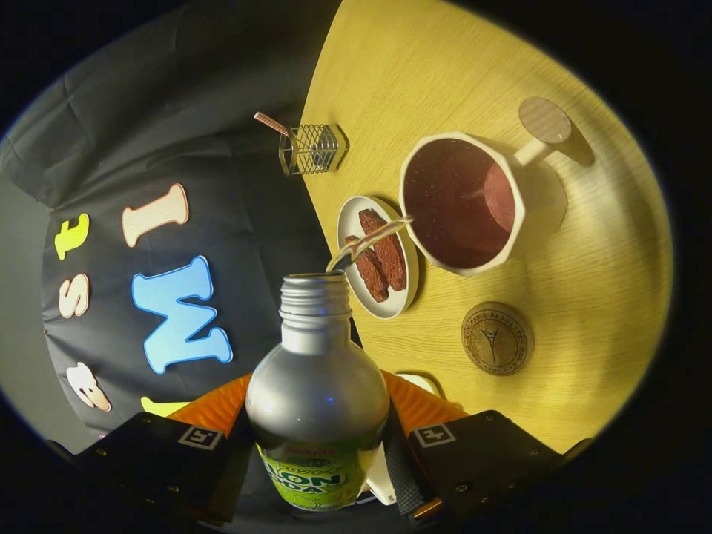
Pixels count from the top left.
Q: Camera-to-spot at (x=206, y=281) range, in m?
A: 0.549 meters
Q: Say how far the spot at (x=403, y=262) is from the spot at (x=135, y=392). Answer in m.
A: 0.803 meters
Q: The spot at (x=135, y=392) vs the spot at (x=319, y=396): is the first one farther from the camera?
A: yes
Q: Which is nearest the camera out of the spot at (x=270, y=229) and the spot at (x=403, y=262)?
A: the spot at (x=403, y=262)
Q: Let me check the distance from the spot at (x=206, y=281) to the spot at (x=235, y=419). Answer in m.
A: 0.586 meters
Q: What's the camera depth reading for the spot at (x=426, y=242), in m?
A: 0.134 meters
